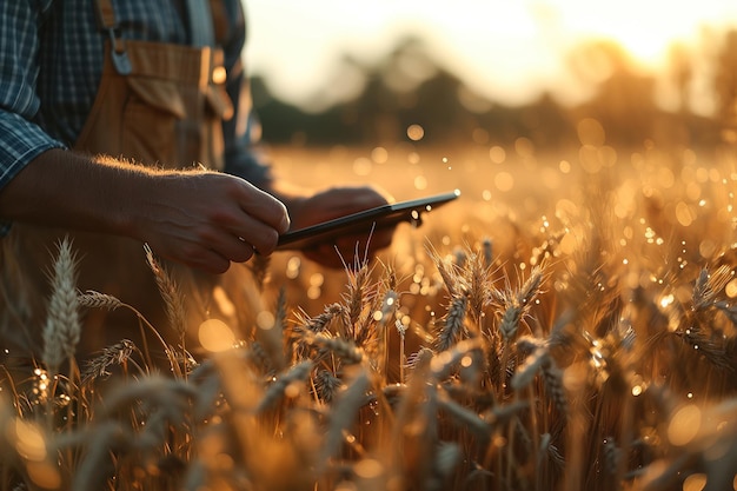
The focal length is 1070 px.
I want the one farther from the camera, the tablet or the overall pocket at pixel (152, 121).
the overall pocket
